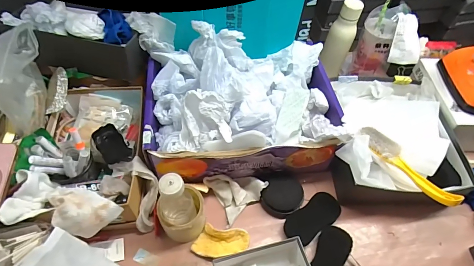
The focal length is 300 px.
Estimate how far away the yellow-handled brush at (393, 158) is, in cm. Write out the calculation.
Edge pixels: (361, 129), (457, 205)
Physical size across the line of sight ≈ 24.7 cm
Size in pixels = sqrt((457 - 361)^2 + (205 - 129)^2) = 122 px
Depth = focal length * physical size / size in pixels = 300 * 24.7 / 122 = 60.7 cm
